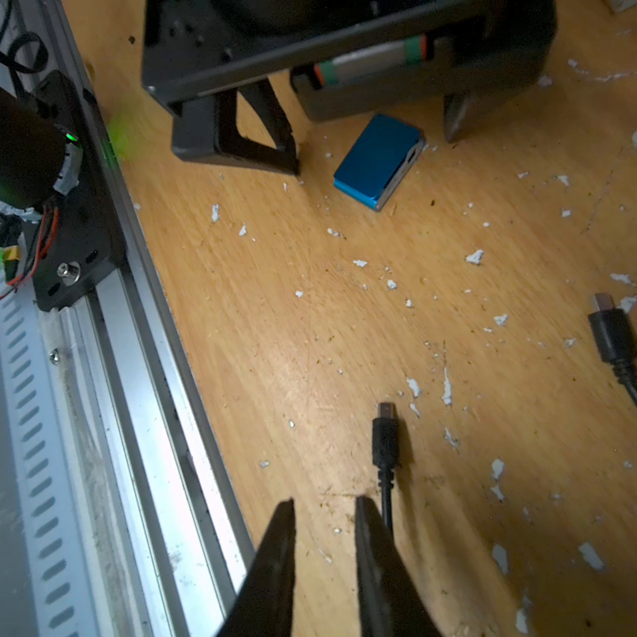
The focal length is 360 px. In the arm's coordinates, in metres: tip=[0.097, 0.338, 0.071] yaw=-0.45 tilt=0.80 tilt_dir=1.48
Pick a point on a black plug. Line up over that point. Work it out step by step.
Black plug: at (385, 423)
Spot straight below the gripper: (317, 518)
Error right in the image ≈ 0.010 m
Error up in the image ≈ 0.024 m
Image right, in the arm's axes = (cos(yaw), sin(yaw)) = (cos(-0.45), sin(-0.45)) = (0.900, -0.435)
Image up, in the arm's axes = (-sin(yaw), cos(yaw)) = (0.435, 0.900)
Move = error right × image right + error up × image up = 0.010 × (0.900, -0.435) + 0.024 × (0.435, 0.900) = (0.019, 0.017) m
Goal = tip + move = (0.097, 0.338) + (0.019, 0.017) = (0.116, 0.355) m
Length of the move = √(0.019² + 0.017²) = 0.025 m
Lined up already (within 0.02 m)? 0.025 ≥ 0.02, so no
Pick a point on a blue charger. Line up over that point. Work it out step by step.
Blue charger: at (385, 151)
Spot straight below the gripper: (317, 518)
Error right in the image ≈ 0.015 m
Error up in the image ≈ 0.147 m
Image right, in the arm's axes = (cos(yaw), sin(yaw)) = (cos(-0.45), sin(-0.45)) = (0.900, -0.435)
Image up, in the arm's axes = (-sin(yaw), cos(yaw)) = (0.435, 0.900)
Move = error right × image right + error up × image up = 0.015 × (0.900, -0.435) + 0.147 × (0.435, 0.900) = (0.077, 0.126) m
Goal = tip + move = (0.097, 0.338) + (0.077, 0.126) = (0.174, 0.464) m
Length of the move = √(0.077² + 0.126²) = 0.148 m
Lined up already (within 0.02 m)? 0.148 ≥ 0.02, so no
